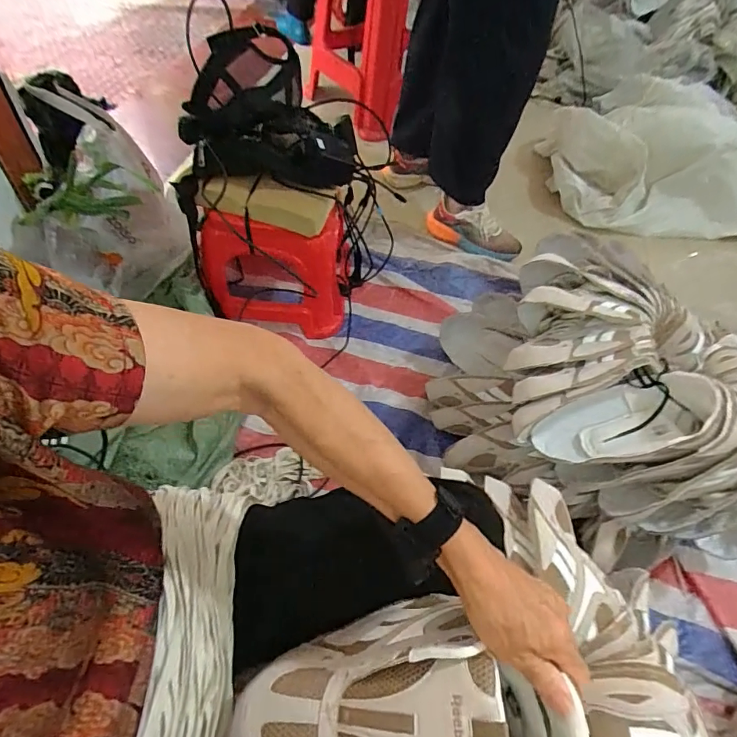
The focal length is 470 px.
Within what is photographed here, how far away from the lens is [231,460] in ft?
2.58

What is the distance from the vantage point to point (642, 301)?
0.76m

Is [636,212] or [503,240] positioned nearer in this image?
[503,240]

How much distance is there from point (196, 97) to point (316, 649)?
828 millimetres

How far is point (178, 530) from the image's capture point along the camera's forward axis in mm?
403

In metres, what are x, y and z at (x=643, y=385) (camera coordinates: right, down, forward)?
(0.423, 0.027, 0.722)

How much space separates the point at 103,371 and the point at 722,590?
0.95 metres

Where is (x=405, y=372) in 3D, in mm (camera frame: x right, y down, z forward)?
(77, 8, 966)

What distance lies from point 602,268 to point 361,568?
2.137 feet

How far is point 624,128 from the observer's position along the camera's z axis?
1239 millimetres

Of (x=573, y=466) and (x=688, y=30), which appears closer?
(x=573, y=466)

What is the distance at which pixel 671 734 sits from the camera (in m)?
0.36

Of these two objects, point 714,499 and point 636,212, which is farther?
point 636,212

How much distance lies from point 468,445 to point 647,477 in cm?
25.6

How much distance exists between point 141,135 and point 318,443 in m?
1.54

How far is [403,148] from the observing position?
129.5cm

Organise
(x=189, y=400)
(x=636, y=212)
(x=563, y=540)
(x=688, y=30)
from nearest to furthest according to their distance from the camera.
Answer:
(x=189, y=400) < (x=563, y=540) < (x=636, y=212) < (x=688, y=30)

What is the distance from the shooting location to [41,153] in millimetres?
841

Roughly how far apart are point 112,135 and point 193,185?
0.26m

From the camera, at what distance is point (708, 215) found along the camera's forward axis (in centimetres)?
128.5

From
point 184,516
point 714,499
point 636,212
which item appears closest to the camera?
point 184,516

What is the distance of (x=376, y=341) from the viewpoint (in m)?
1.00

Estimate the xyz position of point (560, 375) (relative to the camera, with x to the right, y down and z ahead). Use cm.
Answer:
(27.8, 1.0, 67.8)
